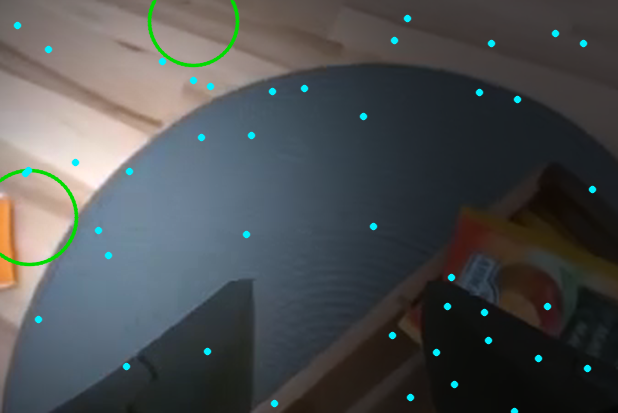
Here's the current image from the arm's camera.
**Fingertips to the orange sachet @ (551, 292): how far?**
approximately 14.3 centimetres

